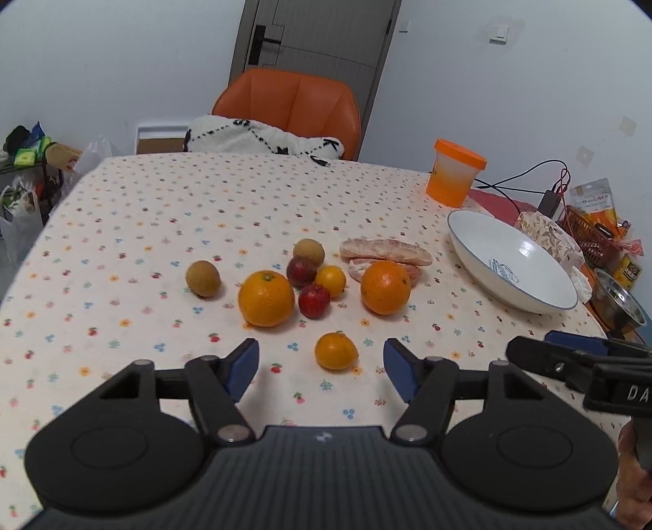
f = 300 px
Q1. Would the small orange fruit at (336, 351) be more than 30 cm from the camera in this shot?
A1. No.

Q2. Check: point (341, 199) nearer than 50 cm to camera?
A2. Yes.

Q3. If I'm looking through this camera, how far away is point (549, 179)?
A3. 76.4 cm.

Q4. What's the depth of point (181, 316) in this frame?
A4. 19.1 cm.

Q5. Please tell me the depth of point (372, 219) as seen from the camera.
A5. 37.3 cm.

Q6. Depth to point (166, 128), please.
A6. 132.0 cm.

